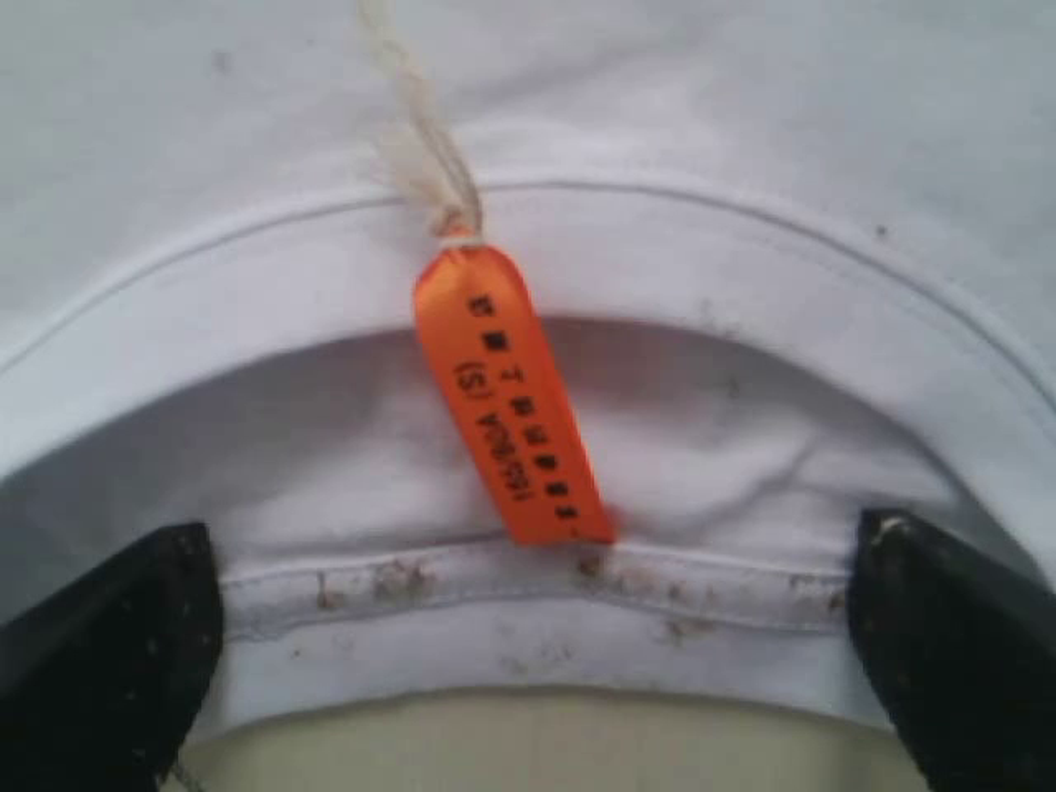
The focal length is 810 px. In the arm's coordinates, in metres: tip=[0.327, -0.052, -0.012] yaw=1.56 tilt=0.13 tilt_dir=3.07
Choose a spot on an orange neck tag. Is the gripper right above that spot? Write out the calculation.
Orange neck tag: pixel (509, 398)
Where the gripper would land: (535, 563)
Offset right in the image ≈ -0.004 m
Offset up in the image ≈ 0.031 m
Image right, in the arm's axes = (cos(yaw), sin(yaw)) = (cos(1.56), sin(1.56)) = (0.011, 1.000)
Image up, in the arm's axes = (-sin(yaw), cos(yaw)) = (-1.000, 0.011)
Move = offset right × image right + offset up × image up = -0.004 × (0.011, 1.000) + 0.031 × (-1.000, 0.011) = (-0.031, -0.004) m
Target = tip + move = (0.327, -0.052) + (-0.031, -0.004) = (0.296, -0.056) m
Length of the move = √((-0.031)² + (-0.004)²) = 0.031 m
Lined up (within 0.02 m)? 0.031 ≥ 0.02, so no
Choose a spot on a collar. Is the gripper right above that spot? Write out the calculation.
Collar: pixel (545, 612)
Where the gripper would land: (535, 563)
Offset right in the image ≈ 0.002 m
Offset up in the image ≈ -0.009 m
Image right, in the arm's axes = (cos(yaw), sin(yaw)) = (cos(1.56), sin(1.56)) = (0.011, 1.000)
Image up, in the arm's axes = (-sin(yaw), cos(yaw)) = (-1.000, 0.011)
Move = offset right × image right + offset up × image up = 0.002 × (0.011, 1.000) + (-0.009) × (-1.000, 0.011) = (0.009, 0.002) m
Target = tip + move = (0.327, -0.052) + (0.009, 0.002) = (0.336, -0.050) m
Length of the move = √(0.009² + 0.002²) = 0.009 m
Lined up (within 0.02 m)? 0.009 < 0.02, so yes
